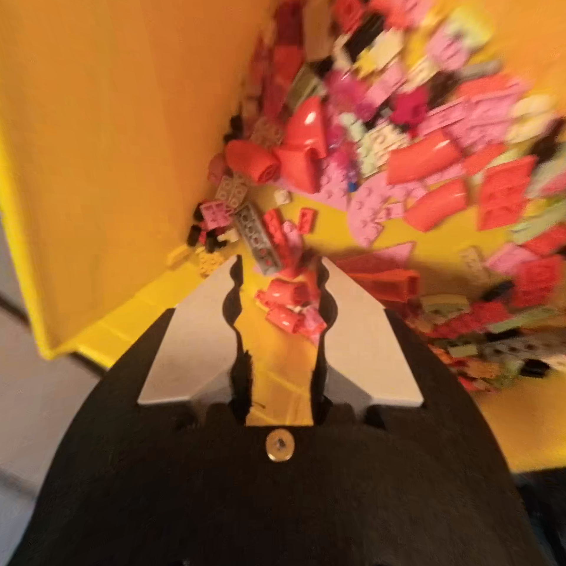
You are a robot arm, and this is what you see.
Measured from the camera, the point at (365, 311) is 0.093 m away.
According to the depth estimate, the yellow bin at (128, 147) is 0.087 m from the camera.
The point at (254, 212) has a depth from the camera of 0.152 m.
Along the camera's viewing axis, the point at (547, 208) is 0.112 m out.
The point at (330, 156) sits 0.124 m from the camera.
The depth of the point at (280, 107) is 0.117 m.
